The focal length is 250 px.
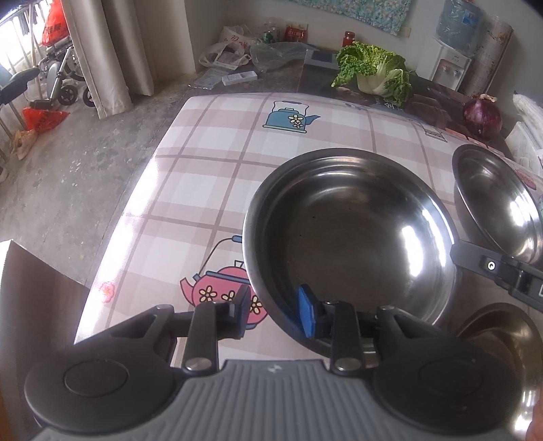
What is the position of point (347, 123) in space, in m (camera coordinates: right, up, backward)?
(0.092, 0.136, -0.292)

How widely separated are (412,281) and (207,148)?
0.792ft

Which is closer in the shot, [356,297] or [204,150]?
[356,297]

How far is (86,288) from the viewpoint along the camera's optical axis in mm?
531

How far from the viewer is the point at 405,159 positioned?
0.871ft

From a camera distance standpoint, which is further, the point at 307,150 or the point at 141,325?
the point at 307,150

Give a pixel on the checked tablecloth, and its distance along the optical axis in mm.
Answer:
[217,176], 244 mm

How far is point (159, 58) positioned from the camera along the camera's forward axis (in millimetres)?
1119

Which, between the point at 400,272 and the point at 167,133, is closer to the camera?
the point at 400,272

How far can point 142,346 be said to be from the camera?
6.3 centimetres

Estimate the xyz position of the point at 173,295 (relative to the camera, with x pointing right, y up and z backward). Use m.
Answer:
(-0.081, -0.051, -0.187)

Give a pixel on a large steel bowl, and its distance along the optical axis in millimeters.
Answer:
(349, 237), 193 millimeters

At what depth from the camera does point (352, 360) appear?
6.1cm

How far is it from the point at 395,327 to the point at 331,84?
18.77 inches

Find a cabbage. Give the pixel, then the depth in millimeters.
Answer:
(377, 71), 366 millimeters

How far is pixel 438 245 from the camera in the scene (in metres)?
0.17

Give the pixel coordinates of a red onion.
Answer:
(482, 115)

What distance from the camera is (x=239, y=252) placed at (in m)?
0.21

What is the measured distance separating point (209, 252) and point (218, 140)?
138 mm

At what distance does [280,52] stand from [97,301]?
1.52 m

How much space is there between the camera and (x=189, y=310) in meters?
0.18
